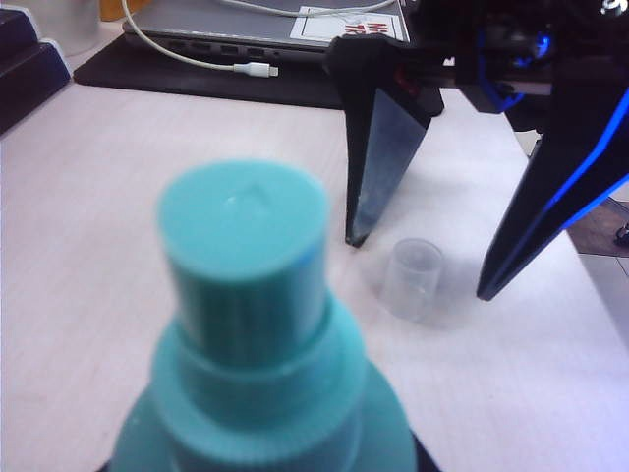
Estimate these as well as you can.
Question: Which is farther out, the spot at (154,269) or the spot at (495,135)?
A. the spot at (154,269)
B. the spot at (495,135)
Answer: B. the spot at (495,135)

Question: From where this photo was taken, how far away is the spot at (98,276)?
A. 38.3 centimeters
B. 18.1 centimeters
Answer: B. 18.1 centimeters

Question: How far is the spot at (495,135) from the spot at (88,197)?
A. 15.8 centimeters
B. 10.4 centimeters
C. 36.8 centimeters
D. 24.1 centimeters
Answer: D. 24.1 centimeters

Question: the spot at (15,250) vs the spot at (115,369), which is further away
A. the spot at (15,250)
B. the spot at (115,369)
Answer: A. the spot at (15,250)

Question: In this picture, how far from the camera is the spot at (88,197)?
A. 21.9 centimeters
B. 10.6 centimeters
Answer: A. 21.9 centimeters

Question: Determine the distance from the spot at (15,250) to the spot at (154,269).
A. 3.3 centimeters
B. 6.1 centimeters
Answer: B. 6.1 centimeters

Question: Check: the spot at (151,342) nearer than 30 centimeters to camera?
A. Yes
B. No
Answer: A. Yes

